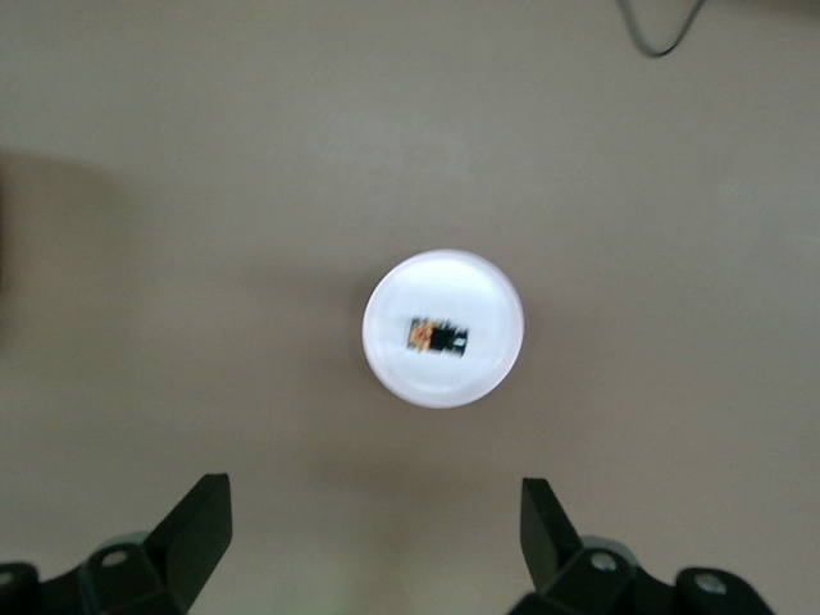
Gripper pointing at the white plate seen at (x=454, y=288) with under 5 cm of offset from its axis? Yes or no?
No

